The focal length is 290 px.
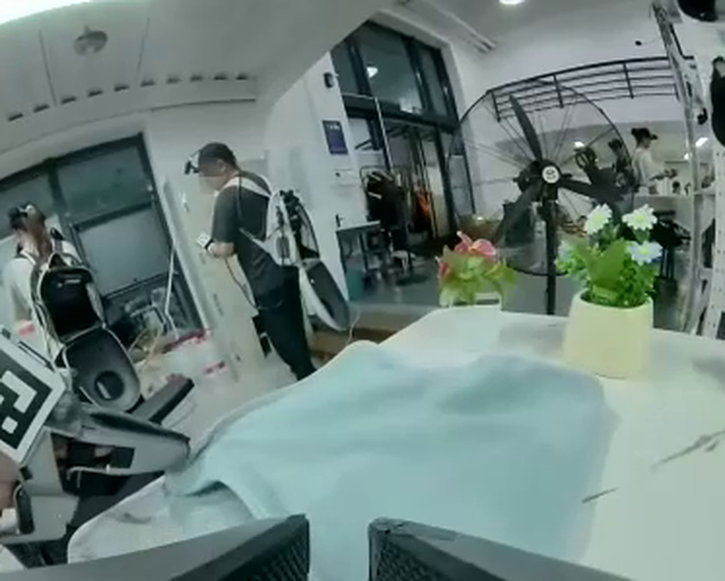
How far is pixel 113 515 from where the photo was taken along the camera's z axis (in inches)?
6.64

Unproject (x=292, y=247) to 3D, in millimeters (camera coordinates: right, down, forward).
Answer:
(-372, -238, 1602)

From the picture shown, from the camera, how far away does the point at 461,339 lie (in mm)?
409

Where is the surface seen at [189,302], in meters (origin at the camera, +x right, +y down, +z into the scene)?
(-1.747, 0.046, 2.747)

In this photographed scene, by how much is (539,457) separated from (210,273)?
2562 millimetres

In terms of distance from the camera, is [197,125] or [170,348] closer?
[170,348]

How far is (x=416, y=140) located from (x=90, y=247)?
5008mm

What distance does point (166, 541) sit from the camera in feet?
0.481

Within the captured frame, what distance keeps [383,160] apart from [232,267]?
317.2cm

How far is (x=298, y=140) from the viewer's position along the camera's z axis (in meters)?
3.333

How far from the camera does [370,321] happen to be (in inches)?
99.54

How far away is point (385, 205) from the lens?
389.3 centimetres

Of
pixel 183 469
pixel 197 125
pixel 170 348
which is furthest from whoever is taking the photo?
pixel 197 125

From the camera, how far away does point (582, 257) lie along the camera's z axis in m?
0.312

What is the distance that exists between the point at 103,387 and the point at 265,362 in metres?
1.488

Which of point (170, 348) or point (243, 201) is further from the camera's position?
point (170, 348)

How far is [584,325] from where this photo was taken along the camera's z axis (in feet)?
0.977

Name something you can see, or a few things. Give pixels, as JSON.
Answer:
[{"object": "towel", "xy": [416, 428]}]
